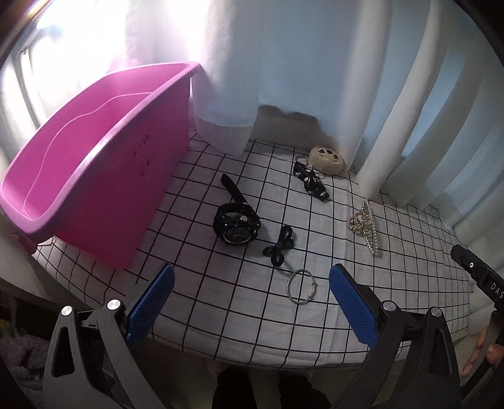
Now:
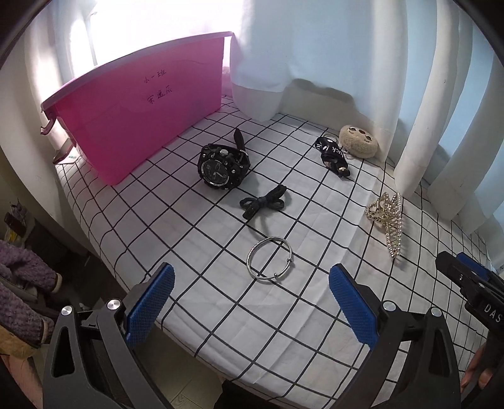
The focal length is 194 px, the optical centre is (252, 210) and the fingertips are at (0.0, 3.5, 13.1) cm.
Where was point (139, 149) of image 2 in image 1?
[139, 224]
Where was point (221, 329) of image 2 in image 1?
[294, 344]
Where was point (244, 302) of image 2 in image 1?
[298, 321]
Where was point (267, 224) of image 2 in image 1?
[288, 262]
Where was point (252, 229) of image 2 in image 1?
[280, 270]
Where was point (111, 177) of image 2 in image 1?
[121, 261]
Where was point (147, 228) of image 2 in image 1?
[195, 301]
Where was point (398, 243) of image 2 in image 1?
[374, 241]
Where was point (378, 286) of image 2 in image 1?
[368, 277]
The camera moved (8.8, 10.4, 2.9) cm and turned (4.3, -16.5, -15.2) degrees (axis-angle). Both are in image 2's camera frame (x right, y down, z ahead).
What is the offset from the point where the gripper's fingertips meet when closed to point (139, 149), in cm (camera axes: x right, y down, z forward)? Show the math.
In image 1: (139, 224)
Lens distortion: too large to triangulate
Estimated depth ≈ 25.9 cm
Right of the camera ≈ -18.0 cm
Down from the camera ≈ -9.7 cm
Offset = (right, down, depth) − fingertips = (-18.0, -9.7, 25.9) − (0.0, 3.5, 13.1) = (-18.0, -13.2, 12.8) cm
Between the fingers? no
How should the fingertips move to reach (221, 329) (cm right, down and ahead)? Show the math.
In image 1: (294, 344)
Lens distortion: large, but it mostly cancels out here
With the camera's turn undone = (294, 344) rotated by (-4.3, 16.5, 15.2) degrees = (316, 395)
Disparity in x = 316 − 221 = 95 px
Pixels from centre = 316 − 252 = 64 px
Depth = (focal length × move right − pixels from centre × move ahead) / disparity = (194 × 8.8 − 64 × 2.9) / 95 = (1707.2 − 185.6) / 95 = 1521.6 / 95 = 16.0 cm
Right of the camera ≈ -3.0 cm
Down from the camera ≈ 11.6 cm
Offset = (right, down, depth) − fingertips = (-3.0, 11.6, 16.0) − (0.0, 3.5, 13.1) = (-3.0, 8.1, 2.9) cm
Between the fingers? no
